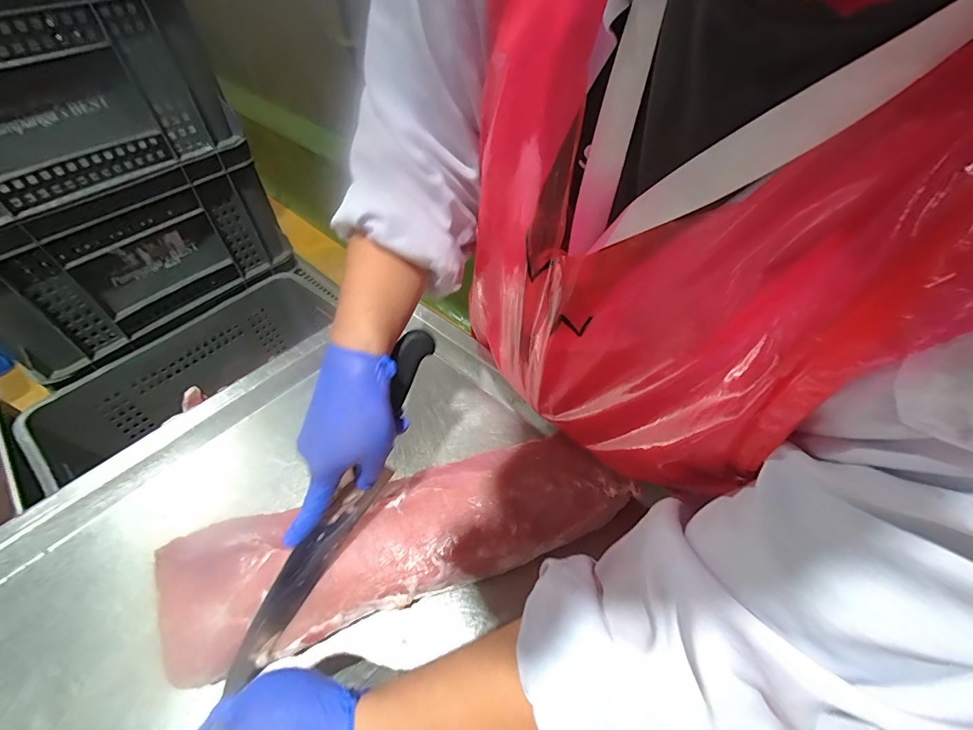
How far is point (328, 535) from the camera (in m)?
0.358
